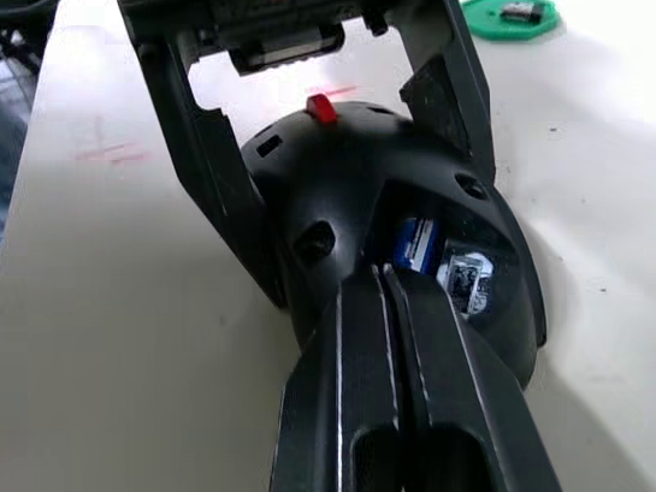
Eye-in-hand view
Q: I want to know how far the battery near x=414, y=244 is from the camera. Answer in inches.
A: 4.2 inches
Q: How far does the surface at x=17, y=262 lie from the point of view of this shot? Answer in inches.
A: 6.1 inches
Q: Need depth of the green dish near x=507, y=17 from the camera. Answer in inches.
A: 8.4 inches
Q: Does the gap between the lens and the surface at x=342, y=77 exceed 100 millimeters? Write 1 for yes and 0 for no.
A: 1
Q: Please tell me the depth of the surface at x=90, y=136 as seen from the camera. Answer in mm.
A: 199 millimeters
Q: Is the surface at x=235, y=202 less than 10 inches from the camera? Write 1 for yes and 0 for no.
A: 1
